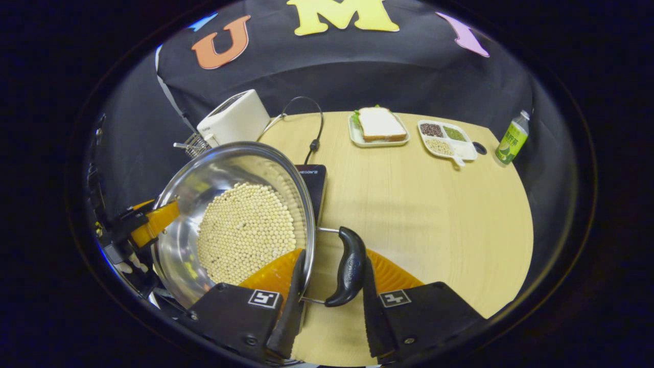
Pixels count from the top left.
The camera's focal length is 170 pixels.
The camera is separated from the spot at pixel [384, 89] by 46 centimetres.
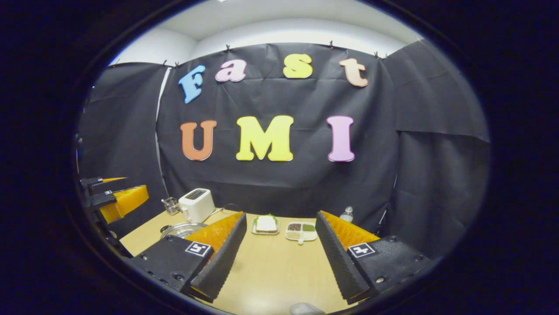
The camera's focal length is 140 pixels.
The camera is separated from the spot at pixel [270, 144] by 82 centimetres.
